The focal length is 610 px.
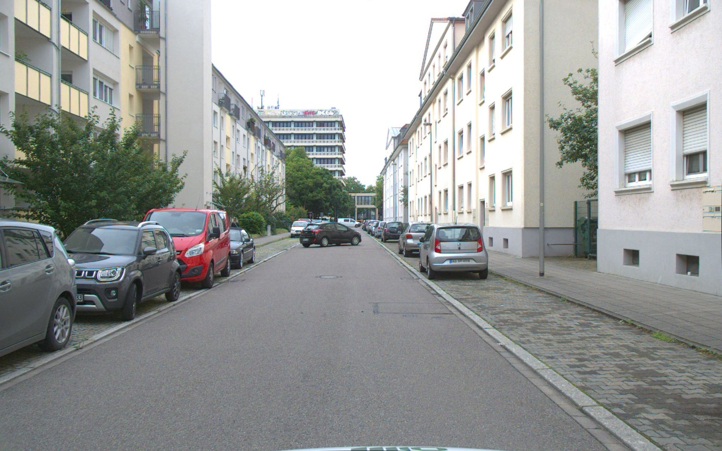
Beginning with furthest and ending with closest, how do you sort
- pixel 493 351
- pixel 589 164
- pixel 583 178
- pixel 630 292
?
pixel 583 178
pixel 589 164
pixel 630 292
pixel 493 351

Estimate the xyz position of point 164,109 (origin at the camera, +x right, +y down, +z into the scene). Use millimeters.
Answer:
(-12171, -6454, 36543)

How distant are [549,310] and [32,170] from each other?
23.1 m

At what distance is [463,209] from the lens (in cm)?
3454

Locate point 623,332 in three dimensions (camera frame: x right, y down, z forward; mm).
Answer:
(3579, 1464, 8469)

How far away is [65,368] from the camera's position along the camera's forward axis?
6673 mm

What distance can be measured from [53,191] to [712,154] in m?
20.7

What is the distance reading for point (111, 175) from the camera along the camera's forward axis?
2300 centimetres

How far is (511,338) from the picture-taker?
8.01 m

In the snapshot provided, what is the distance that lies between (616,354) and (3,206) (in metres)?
23.1

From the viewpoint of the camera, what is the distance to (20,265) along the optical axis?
22.6ft

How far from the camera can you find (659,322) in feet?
28.7

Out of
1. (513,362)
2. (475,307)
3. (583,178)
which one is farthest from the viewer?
(583,178)

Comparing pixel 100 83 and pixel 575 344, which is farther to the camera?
pixel 100 83

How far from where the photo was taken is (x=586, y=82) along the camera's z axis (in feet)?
74.1

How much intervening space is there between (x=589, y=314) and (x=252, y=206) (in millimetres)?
51584

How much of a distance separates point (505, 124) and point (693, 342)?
63.1ft

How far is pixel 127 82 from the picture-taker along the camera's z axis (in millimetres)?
35100

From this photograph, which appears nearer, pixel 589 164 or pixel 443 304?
pixel 443 304

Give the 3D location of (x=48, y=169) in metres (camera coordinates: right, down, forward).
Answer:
(-11.25, -1.75, 21.44)

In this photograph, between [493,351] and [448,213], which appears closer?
[493,351]

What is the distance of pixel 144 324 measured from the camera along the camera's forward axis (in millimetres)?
9752

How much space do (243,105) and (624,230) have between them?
64569 mm
